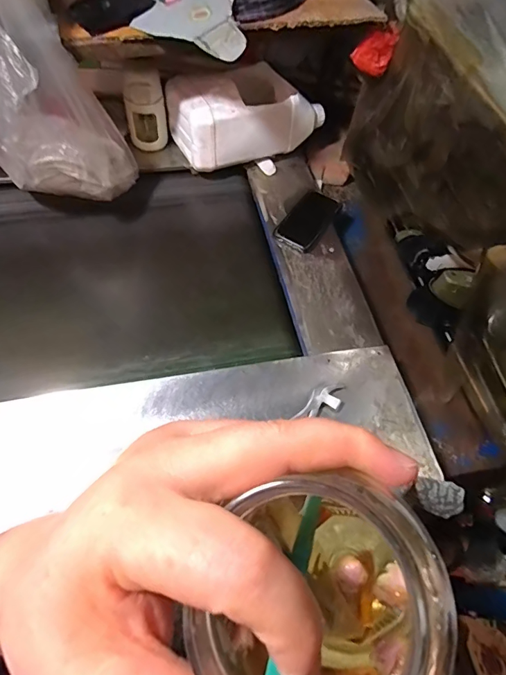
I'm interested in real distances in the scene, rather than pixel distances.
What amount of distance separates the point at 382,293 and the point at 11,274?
0.685 metres

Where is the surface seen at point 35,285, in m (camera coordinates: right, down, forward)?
(-0.395, -0.094, 0.773)

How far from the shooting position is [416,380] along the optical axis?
0.729m

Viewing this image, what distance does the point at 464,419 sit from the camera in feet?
2.290

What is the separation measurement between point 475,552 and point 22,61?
1.099 m

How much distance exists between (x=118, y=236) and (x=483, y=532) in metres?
0.879

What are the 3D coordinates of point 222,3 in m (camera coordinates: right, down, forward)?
(-0.045, -0.489, 0.624)

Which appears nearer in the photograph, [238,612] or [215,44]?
[238,612]

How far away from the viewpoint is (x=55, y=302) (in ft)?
2.535

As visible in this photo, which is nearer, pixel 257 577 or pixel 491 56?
pixel 257 577

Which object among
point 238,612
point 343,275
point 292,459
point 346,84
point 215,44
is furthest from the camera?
point 346,84

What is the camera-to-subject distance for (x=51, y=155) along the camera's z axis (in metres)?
0.651

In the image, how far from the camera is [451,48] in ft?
1.939

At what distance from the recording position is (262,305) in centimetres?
74.6

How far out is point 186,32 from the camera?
61.8 cm

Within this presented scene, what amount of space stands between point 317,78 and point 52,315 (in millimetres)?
780

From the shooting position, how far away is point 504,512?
0.908 metres

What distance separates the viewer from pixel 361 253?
842 millimetres

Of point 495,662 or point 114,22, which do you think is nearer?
point 114,22

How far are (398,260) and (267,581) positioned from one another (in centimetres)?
86.2

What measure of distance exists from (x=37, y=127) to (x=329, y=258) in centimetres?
52.5

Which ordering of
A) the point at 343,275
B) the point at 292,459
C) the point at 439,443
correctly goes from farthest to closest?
the point at 343,275 → the point at 439,443 → the point at 292,459

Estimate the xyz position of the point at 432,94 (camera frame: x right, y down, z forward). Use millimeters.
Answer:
(278, -375, 658)
